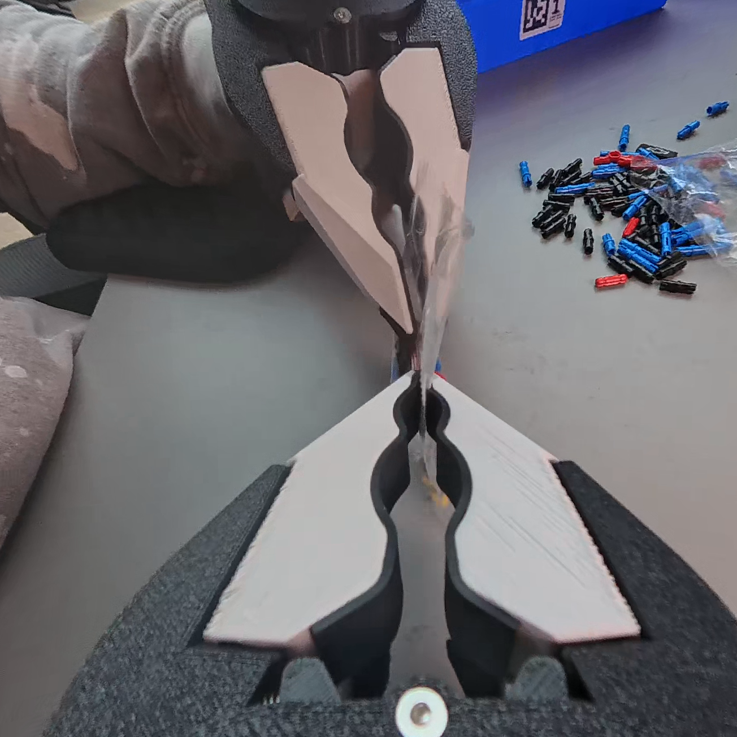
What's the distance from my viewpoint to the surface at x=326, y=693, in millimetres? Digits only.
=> 53
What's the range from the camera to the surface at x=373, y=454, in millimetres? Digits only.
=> 97
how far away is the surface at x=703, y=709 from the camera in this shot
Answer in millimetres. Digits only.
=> 46
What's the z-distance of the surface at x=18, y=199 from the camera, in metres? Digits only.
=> 0.349
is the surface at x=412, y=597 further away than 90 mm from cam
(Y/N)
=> Y
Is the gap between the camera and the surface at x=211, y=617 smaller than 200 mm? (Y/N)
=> Y
